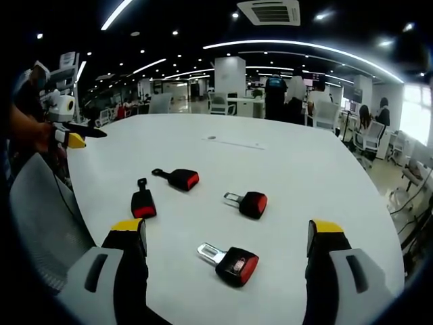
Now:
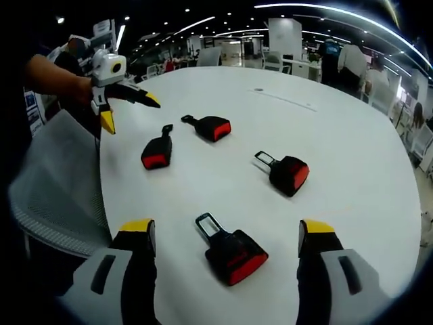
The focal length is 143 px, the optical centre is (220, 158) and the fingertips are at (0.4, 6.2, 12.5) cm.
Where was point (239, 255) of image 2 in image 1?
[239, 261]
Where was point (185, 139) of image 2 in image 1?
[161, 191]
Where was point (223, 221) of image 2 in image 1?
[217, 245]
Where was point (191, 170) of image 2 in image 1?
[177, 216]
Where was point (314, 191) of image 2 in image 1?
[276, 212]
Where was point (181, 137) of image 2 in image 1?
[157, 189]
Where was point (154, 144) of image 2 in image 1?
[138, 198]
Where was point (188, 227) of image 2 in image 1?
[192, 257]
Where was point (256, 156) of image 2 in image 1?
[224, 196]
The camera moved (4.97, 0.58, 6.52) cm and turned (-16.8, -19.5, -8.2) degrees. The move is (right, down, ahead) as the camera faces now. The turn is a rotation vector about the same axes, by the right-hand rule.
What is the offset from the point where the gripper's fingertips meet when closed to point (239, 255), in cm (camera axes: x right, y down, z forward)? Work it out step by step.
Same point in image 1: (239, 261)
Lens distortion: too large to triangulate
Depth ≈ 11.5 cm
Right of the camera ≈ 1.7 cm
Down from the camera ≈ 9.4 cm
From the fingertips = (right, down, depth) - fingertips = (1.7, 9.4, 11.5) - (0.4, 6.2, 12.5) = (1.3, 3.2, -1.0) cm
If I closed now, would that point be between the fingertips? no
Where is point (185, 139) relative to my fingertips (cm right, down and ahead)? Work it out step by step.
Same point in image 1: (161, 191)
Lens distortion: too large to triangulate
Depth ≈ 31.3 cm
Right of the camera ≈ -8.1 cm
Down from the camera ≈ -4.3 cm
From the fingertips = (right, down, depth) - fingertips = (-8.1, -4.3, 31.3) - (0.4, 6.2, 12.5) = (-8.5, -10.5, 18.8) cm
If I closed now, would that point be between the fingertips? no
